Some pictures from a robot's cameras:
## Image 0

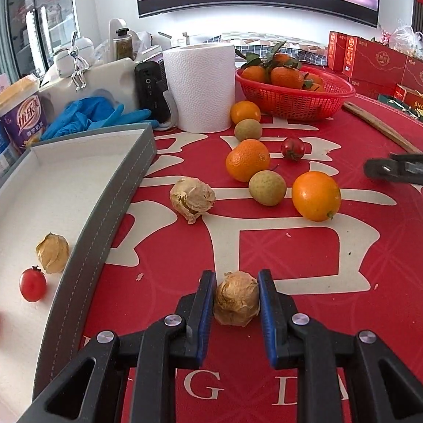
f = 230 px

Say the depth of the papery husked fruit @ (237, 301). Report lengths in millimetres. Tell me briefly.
Depth: 102 millimeters.

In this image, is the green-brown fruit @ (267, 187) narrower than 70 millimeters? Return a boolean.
true

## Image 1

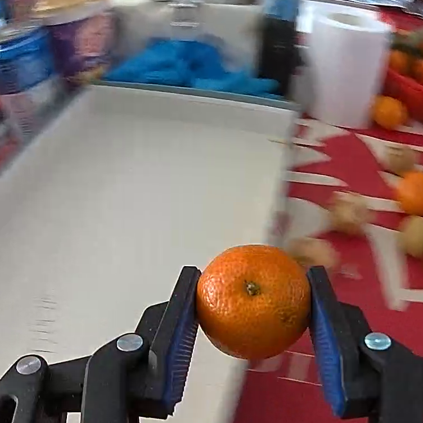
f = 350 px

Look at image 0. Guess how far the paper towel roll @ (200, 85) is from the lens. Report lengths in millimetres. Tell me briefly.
198 millimeters or so.

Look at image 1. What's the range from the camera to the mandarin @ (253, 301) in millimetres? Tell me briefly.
Looks like 95 millimeters.

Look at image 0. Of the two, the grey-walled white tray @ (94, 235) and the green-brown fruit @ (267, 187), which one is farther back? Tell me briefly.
The more distant is the green-brown fruit.

